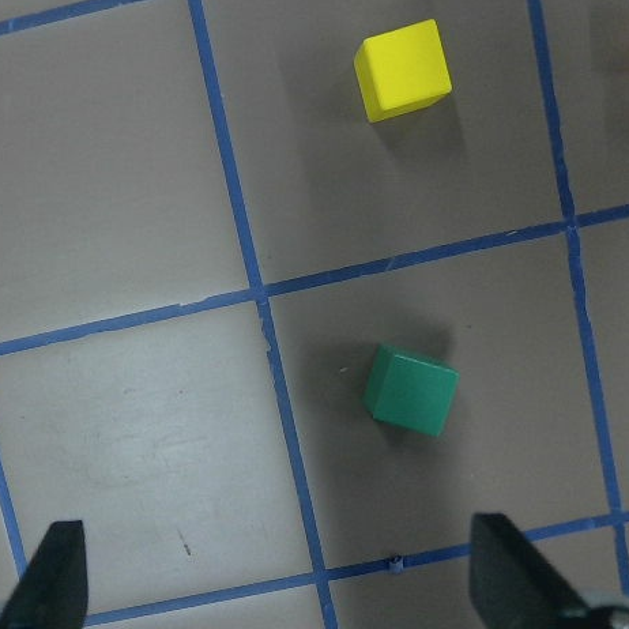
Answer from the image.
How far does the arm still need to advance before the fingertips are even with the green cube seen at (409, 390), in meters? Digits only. 0.290
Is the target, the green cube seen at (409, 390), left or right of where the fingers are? right
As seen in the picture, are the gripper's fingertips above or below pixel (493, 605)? above
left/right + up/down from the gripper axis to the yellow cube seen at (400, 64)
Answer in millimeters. right: 106 and up: 190
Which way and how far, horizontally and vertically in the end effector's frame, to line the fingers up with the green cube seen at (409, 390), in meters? right: 0.120 and down: 0.035
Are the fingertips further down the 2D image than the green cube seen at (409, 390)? yes
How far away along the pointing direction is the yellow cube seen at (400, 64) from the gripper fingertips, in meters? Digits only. 0.284
